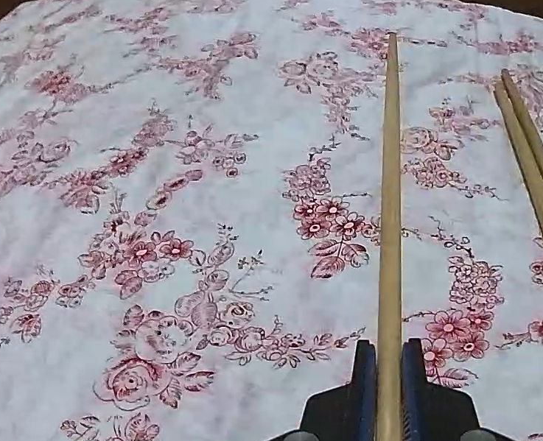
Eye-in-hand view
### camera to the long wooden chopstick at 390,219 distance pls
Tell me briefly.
From the viewpoint of this photo, the long wooden chopstick at 390,219 is 0.152 metres away.

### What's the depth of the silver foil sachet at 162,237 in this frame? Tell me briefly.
I can't spot any silver foil sachet.

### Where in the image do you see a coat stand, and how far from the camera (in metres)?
I can't answer that: there isn't a coat stand in the photo.

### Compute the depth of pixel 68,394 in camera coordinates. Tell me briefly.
Seen from the camera, pixel 68,394 lies at a depth of 0.127 metres.

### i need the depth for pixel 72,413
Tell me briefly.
Pixel 72,413 appears at a camera distance of 0.122 metres.

